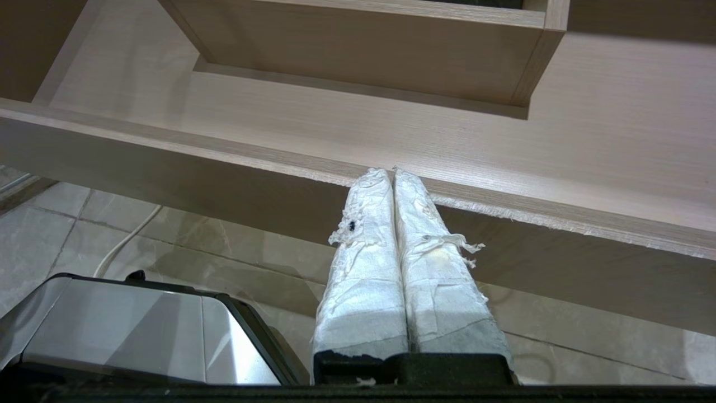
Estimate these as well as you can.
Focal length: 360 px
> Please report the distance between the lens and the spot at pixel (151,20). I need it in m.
0.53
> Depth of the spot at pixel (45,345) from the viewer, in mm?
412
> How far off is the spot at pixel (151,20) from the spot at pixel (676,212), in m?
0.71
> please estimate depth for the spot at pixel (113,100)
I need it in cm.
50
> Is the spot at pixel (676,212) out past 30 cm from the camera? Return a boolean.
True
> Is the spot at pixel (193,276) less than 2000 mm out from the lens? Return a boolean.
True
